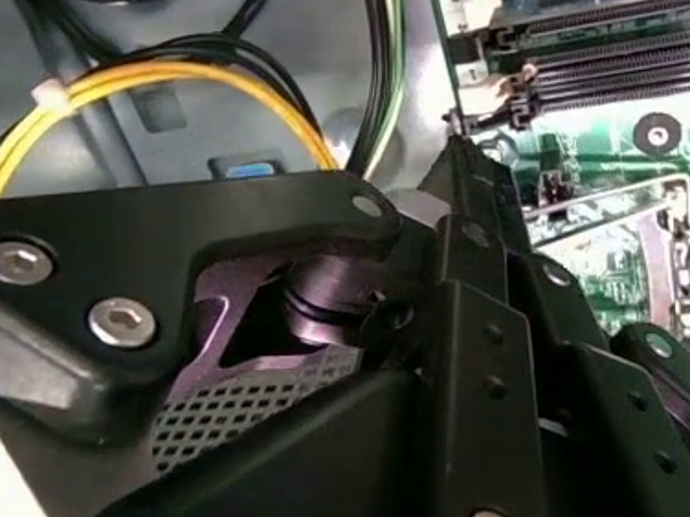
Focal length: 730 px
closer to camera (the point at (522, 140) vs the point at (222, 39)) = point at (222, 39)
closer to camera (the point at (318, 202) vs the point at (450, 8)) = point at (318, 202)
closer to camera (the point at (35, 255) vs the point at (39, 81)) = point at (35, 255)
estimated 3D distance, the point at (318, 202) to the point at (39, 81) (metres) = 0.130
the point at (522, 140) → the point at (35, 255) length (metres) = 0.139
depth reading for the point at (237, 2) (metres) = 0.199
